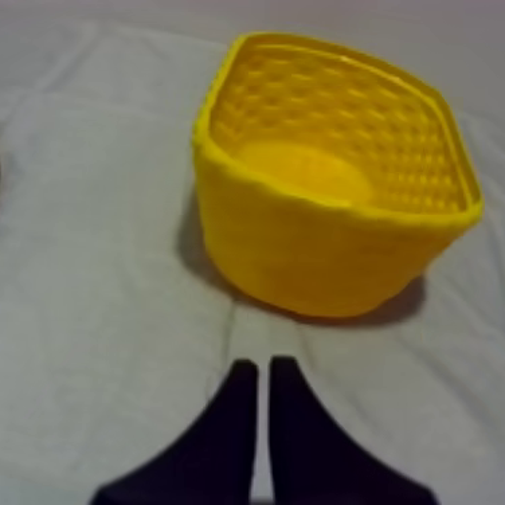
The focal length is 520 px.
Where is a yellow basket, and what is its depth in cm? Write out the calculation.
Location: (309, 224)
Edges: (195, 123), (453, 240)
Apparent size = sqrt((453 - 195)**2 + (240 - 123)**2) = 283 px
Real size ~ 15.9 cm
Distance = focal length * real size / apparent size = 520 * 15.9 / 283 = 29.2 cm
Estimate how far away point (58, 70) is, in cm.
48.3
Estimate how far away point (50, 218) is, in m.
0.347
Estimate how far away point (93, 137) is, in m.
0.421
